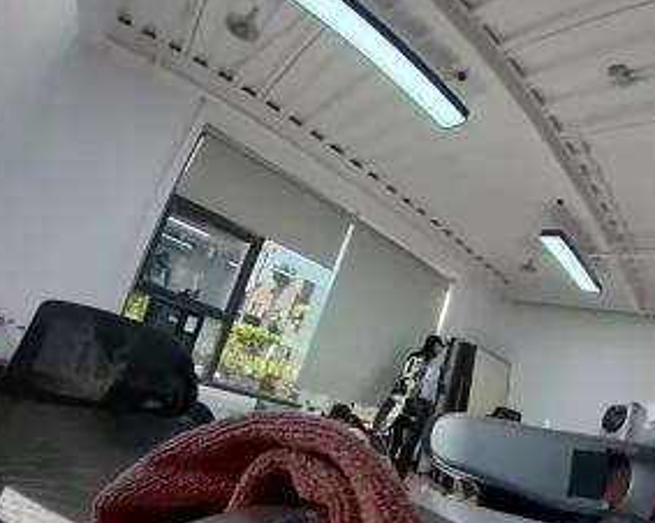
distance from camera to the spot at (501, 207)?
3.09 m
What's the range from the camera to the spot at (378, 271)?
3.94 m
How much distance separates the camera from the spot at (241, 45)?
2.48 m
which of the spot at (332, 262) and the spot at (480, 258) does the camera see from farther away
the spot at (480, 258)
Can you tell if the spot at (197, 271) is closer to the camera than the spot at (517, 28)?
no
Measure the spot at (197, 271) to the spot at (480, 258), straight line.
3.48 m
